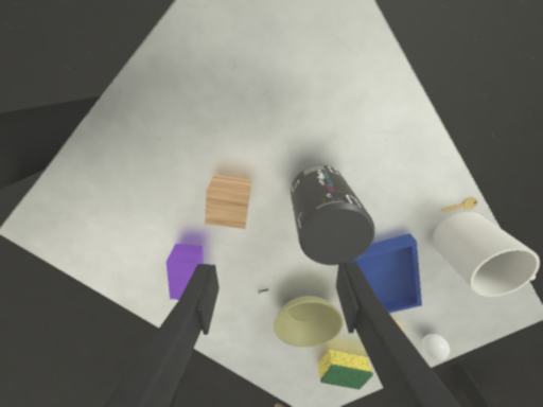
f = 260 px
For the sponge at [345, 370] versus point [362, 98], closer to the camera is point [362, 98].
From where the picture was taken, the tray at [393, 272] is about 16.2 inches away.
Relative to the camera, the bowl at [308, 322] sits at a depth of 18.1 inches.
